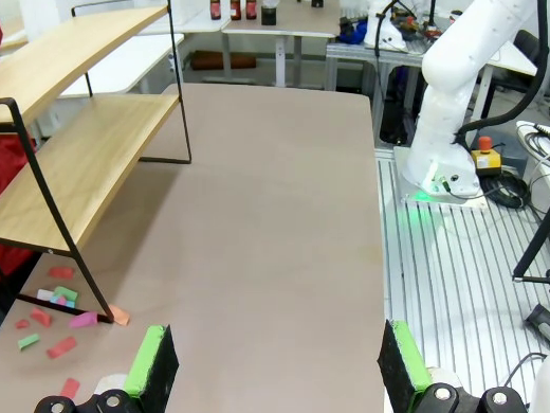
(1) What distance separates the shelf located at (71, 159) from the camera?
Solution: 54.8 cm
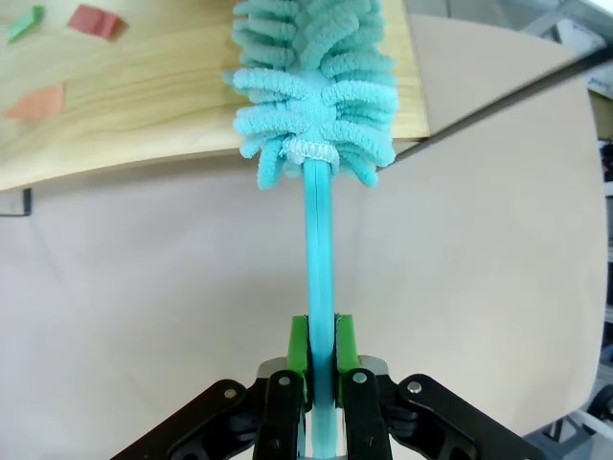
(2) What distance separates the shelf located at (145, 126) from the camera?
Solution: 17.8 cm
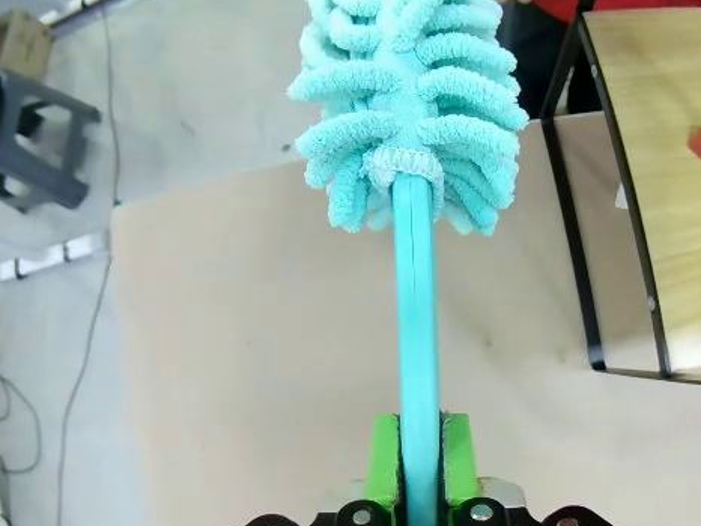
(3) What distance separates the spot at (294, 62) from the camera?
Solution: 149.8 cm
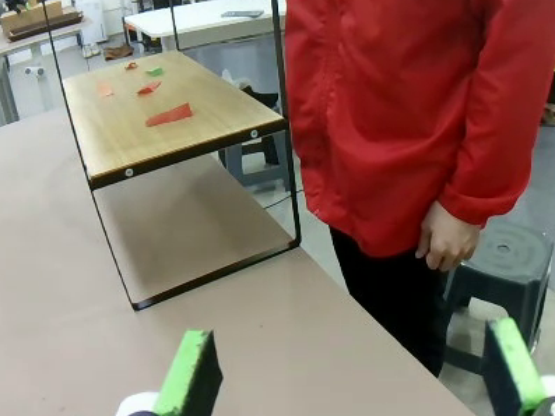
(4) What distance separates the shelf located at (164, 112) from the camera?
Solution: 56.0 cm
